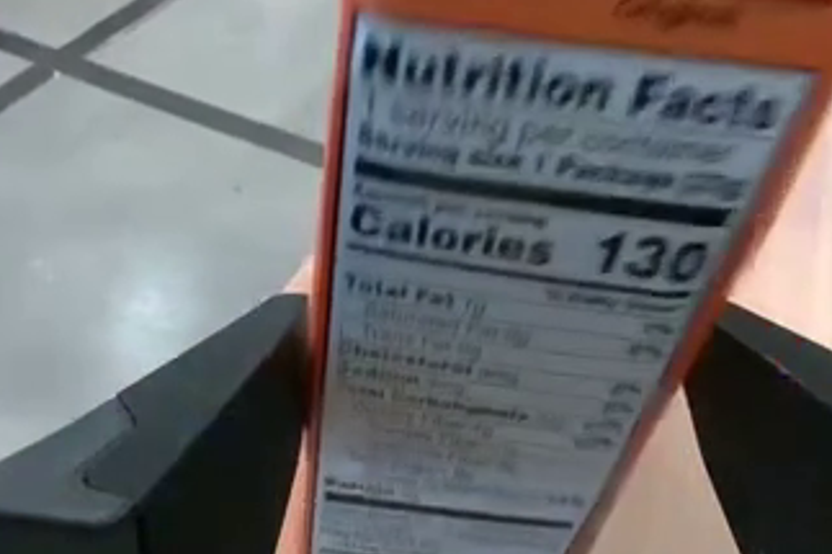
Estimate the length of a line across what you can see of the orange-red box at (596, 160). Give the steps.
Actual size ~ 4.0 cm
Opposite edges: (329, 135), (788, 179)
Size in pixels = sqrt((788 - 329)**2 + (179 - 135)**2) = 461 px
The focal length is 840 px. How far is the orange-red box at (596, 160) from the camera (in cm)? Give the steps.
Distance from the camera = focal length * actual size / size in pixels = 840 * 4.0 / 461 = 7.3 cm
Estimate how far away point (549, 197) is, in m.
0.074
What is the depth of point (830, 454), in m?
0.073
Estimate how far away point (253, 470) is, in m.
0.081
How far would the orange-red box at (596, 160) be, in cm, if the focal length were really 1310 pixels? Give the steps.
Distance from the camera = focal length * actual size / size in pixels = 1310 * 4.0 / 461 = 11.4 cm
